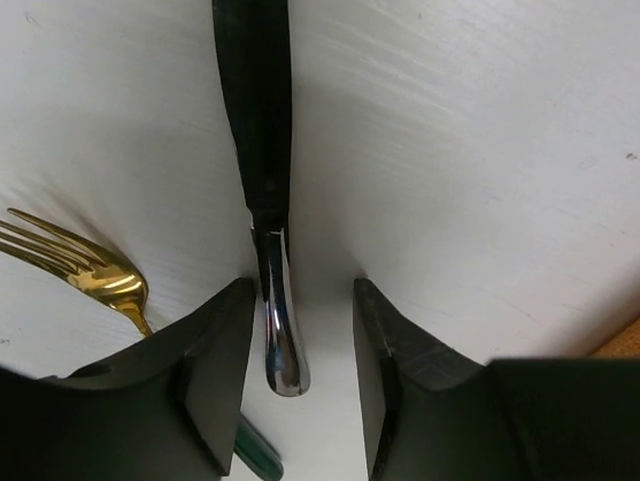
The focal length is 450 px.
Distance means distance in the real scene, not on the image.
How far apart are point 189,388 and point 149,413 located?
0.017m

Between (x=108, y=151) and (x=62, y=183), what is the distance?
0.061 ft

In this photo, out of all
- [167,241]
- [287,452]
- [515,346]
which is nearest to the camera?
[167,241]

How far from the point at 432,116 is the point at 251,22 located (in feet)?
0.154

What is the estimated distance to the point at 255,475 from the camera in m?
0.231

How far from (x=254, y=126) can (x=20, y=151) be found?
2.47 inches

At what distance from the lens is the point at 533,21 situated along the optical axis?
0.306 feet

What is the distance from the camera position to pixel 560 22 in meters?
0.094

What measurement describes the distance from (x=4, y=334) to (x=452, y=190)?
0.168m

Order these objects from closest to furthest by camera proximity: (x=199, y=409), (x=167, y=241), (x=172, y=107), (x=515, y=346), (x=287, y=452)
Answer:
(x=199, y=409) < (x=172, y=107) < (x=167, y=241) < (x=515, y=346) < (x=287, y=452)

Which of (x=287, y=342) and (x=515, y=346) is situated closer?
(x=287, y=342)

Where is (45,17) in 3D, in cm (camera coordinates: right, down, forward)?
(-5.8, -4.7, 9.3)

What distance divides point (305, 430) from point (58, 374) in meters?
0.112

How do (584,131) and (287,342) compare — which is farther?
(287,342)

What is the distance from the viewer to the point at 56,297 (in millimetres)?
153

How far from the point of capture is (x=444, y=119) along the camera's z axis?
0.357 ft

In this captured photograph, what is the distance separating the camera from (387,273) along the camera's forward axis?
0.475ft

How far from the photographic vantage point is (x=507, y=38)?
0.096m

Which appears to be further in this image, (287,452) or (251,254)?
(287,452)

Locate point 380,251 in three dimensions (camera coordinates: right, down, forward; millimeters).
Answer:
(19, 3, 138)

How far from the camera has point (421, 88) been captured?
104 mm

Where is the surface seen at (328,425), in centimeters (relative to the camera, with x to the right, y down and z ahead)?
(0.4, 8.7, 21.2)

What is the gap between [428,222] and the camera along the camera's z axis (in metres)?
0.131
